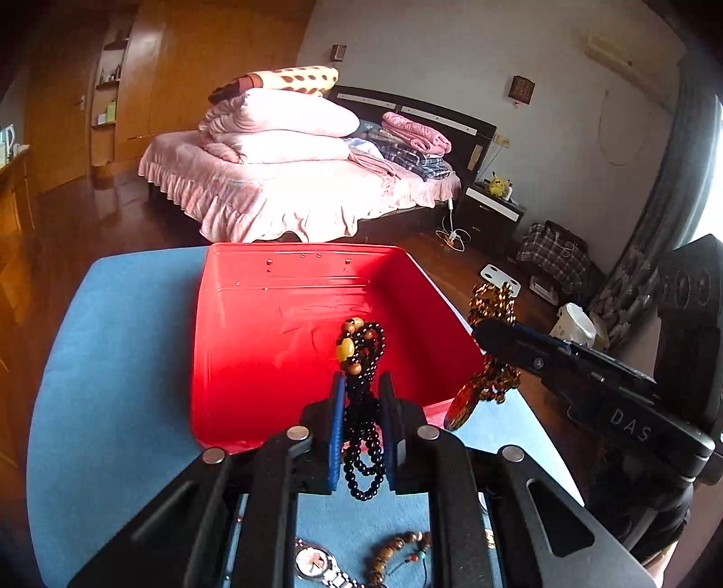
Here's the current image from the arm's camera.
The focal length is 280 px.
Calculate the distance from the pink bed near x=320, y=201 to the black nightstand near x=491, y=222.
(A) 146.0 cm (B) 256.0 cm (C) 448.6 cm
(A) 146.0 cm
